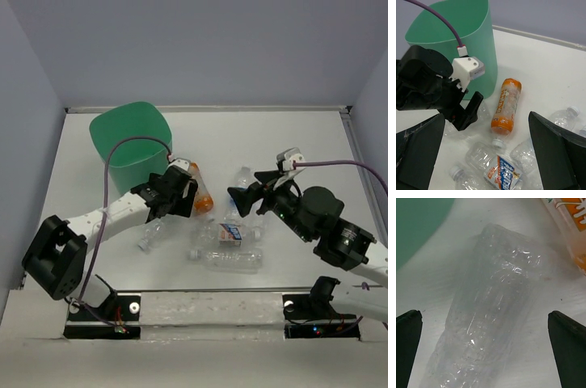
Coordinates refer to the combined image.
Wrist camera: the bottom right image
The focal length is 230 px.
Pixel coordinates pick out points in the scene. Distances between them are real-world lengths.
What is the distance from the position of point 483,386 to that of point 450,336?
63mm

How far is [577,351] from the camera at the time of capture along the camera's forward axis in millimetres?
101

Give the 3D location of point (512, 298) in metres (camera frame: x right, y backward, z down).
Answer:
(0.020, -0.214, 0.005)

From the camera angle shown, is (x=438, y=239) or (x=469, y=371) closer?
(x=438, y=239)

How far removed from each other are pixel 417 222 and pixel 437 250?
1.83 inches

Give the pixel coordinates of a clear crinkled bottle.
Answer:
[480,333]

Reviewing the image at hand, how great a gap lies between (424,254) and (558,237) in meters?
0.122

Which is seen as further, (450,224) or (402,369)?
(450,224)

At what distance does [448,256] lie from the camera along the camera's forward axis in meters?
0.211

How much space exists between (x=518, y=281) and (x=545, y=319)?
4.4 centimetres

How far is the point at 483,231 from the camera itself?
20.3 cm

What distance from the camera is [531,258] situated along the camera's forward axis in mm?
204

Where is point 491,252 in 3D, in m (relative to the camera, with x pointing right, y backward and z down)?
(0.001, -0.206, -0.037)

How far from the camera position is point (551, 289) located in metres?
0.208

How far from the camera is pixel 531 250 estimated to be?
0.202 metres

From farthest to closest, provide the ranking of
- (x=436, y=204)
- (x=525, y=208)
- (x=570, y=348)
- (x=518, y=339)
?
(x=518, y=339) > (x=525, y=208) > (x=436, y=204) > (x=570, y=348)

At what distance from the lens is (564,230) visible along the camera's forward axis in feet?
0.520

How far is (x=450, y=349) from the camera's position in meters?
0.232
